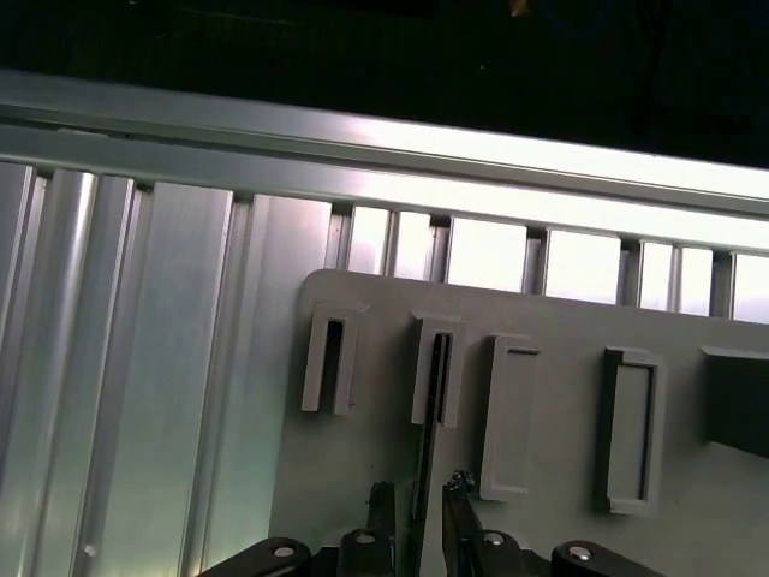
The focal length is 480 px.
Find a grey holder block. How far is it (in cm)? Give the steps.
Position in the image: (631, 415)
Edges: (626, 513), (636, 350)
Size in pixels = sqrt((636 - 626)**2 + (513 - 350)**2) = 163 px
Physical size ~ 5.9 cm
Depth = focal length * physical size / size in pixels = 480 * 5.9 / 163 = 17.4 cm
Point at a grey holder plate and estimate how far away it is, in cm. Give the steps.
Position in the image: (583, 415)
Edges: (521, 536), (550, 300)
Size in pixels = sqrt((550 - 521)**2 + (536 - 300)**2) = 238 px
Physical size ~ 9.1 cm
Depth = focal length * physical size / size in pixels = 480 * 9.1 / 238 = 18.4 cm
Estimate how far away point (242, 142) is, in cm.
18.9
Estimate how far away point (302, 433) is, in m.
0.179
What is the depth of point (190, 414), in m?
0.182
